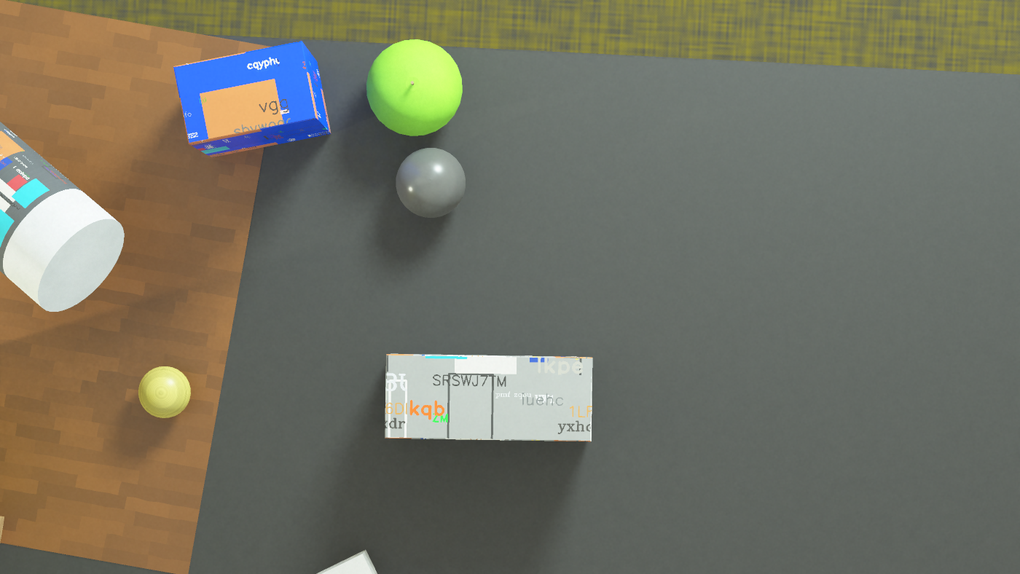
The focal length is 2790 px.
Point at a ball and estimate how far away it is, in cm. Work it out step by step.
Pixel: (430, 182)
Opposite edges: (395, 182), (465, 182)
Span in pixels = 465 - 395 = 70 px
Actual span: about 5.7 cm
Depth = focal length * actual span / span in pixels = 2790 * 5.7 / 70 = 227.2 cm
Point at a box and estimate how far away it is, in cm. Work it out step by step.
Pixel: (488, 397)
Opposite edges: (385, 395), (592, 399)
Span in pixels = sqrt((592 - 385)^2 + (399 - 395)^2) = 207 px
Actual span: about 16.5 cm
Depth = focal length * actual span / span in pixels = 2790 * 16.5 / 207 = 222.4 cm
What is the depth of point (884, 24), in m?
3.08
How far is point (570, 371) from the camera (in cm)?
222.6
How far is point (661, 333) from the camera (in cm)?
232.3
